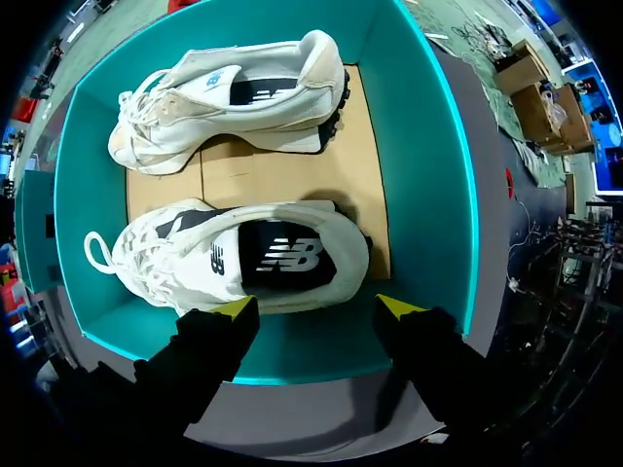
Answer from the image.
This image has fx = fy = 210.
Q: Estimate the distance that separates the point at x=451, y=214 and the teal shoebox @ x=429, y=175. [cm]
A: Approximately 3.6 cm.
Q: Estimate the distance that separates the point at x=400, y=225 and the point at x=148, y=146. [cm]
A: Approximately 26.7 cm.
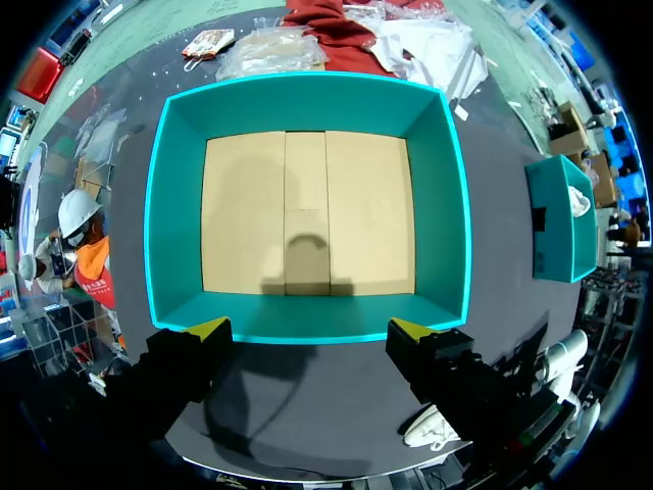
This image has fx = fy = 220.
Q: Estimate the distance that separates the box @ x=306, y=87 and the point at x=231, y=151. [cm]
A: Approximately 17.4 cm.
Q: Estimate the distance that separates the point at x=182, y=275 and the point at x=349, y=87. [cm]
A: Approximately 33.6 cm.
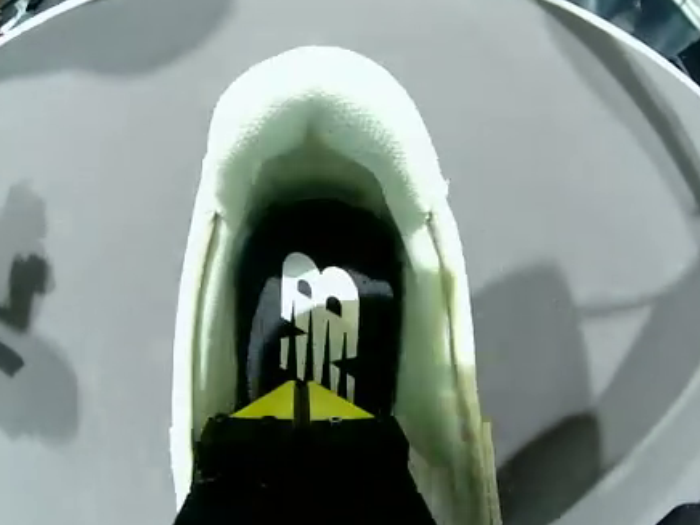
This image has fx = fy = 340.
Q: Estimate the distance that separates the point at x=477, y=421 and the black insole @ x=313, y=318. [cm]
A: Approximately 6.6 cm.
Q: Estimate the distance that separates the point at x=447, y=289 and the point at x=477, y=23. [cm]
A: Approximately 25.3 cm.
